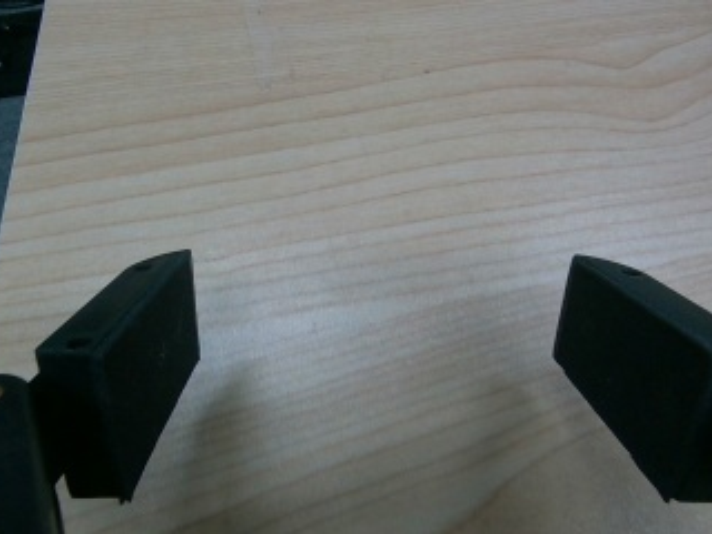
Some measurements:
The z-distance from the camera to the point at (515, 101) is 158 mm.
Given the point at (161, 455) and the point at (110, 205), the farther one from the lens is the point at (110, 205).
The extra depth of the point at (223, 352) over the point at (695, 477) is 44 mm.
